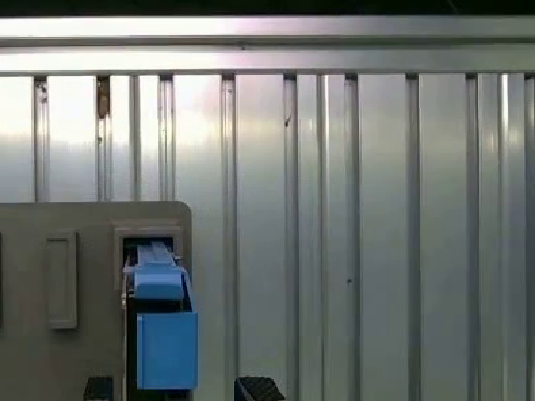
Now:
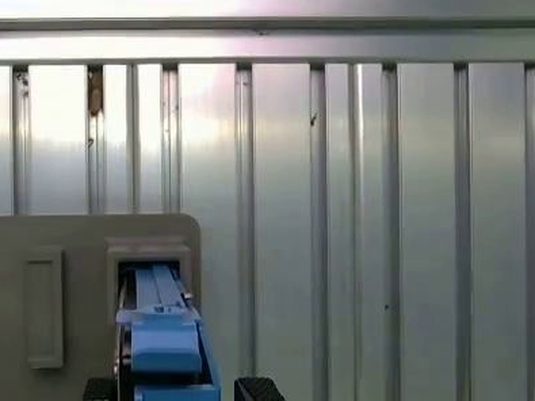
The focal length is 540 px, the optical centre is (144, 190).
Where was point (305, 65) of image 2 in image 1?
[280, 76]
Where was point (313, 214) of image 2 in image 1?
[287, 202]
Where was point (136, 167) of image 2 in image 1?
[137, 161]
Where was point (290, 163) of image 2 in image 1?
[267, 158]
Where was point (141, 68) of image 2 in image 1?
[142, 78]
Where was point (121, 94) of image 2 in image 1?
[124, 100]
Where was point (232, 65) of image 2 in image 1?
[218, 76]
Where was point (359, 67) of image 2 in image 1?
[326, 77]
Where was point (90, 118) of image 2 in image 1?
[98, 120]
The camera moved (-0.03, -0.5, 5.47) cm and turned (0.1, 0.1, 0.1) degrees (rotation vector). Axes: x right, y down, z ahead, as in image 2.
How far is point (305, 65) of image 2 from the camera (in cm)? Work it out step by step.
In image 1: (280, 76)
Lens distortion: small
With the camera's turn undone = (280, 76) rotated by (-0.1, -0.1, -0.1) degrees = (279, 77)
Parallax in x = 279 − 305 = -26 px
Pixels from centre = 279 − 144 = 135 px
Depth = (focal length × move right − pixels from centre × move ahead) / parallax = (540 × (-0.03) − 135 × 5.47) / (-26) = (-16.2 − 738.45) / (-26) = -754.65 / (-26) = 29.0 cm
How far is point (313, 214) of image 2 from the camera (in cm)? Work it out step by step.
In image 1: (287, 202)
Lens distortion: small
With the camera's turn undone = (287, 202) rotated by (-0.1, -0.1, -0.1) degrees = (286, 203)
Parallax in x = 286 − 313 = -27 px
Pixels from centre = 286 − 144 = 142 px
Depth = (focal length × move right − pixels from centre × move ahead) / parallax = (540 × (-0.03) − 142 × 5.47) / (-27) = (-16.2 − 776.74) / (-27) = -792.94 / (-27) = 29.4 cm
